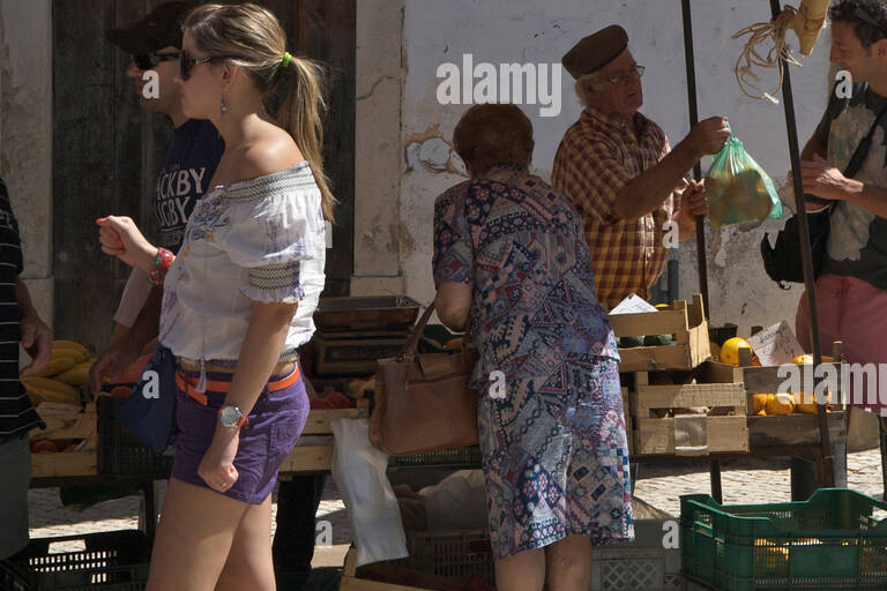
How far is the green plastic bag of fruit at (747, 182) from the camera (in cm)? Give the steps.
Edge pixels: (730, 134), (730, 226)
Physical size ≈ 30.0 cm
Apparent size = 226 - 134 = 92 px
Focal length ≈ 1700 px
Distance from the camera = focal length × physical size / apparent size = 1700 × 30.0 / 92 = 554.3 cm
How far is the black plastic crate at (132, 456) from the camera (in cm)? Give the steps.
Edge pixels: (123, 396), (123, 482)
Physical size ≈ 24.7 cm
Apparent size = 482 - 396 = 86 px
Distance from the camera = focal length × physical size / apparent size = 1700 × 24.7 / 86 = 488.3 cm
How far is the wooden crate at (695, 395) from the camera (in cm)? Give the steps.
Edge pixels: (632, 395), (746, 395)
Physical size ≈ 36.2 cm
Apparent size = 746 - 632 = 114 px
Distance from the camera = focal length × physical size / apparent size = 1700 × 36.2 / 114 = 539.8 cm
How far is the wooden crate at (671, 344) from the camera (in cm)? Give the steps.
Edge pixels: (618, 347), (708, 330)
Physical size ≈ 29.2 cm
Apparent size = √((708 - 618)² + (347 - 330)²) = 92 px
Distance from the camera = focal length × physical size / apparent size = 1700 × 29.2 / 92 = 539.6 cm
